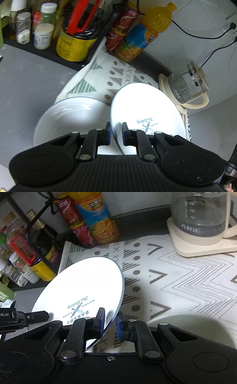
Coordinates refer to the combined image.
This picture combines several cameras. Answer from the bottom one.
estimated 3D distance, the white plate @ (85, 286) to the point at (199, 212): 25 centimetres
est. distance the patterned cloth @ (183, 282) to the orange juice bottle @ (91, 203): 29 centimetres
dist the point at (17, 258) to the point at (140, 328): 45 centimetres
measured depth of the point at (199, 212): 22 centimetres
the point at (5, 300) behind the patterned cloth @ (183, 282) (depth): 20 centimetres
the white plate @ (85, 286) distance from viewpoint: 20 centimetres
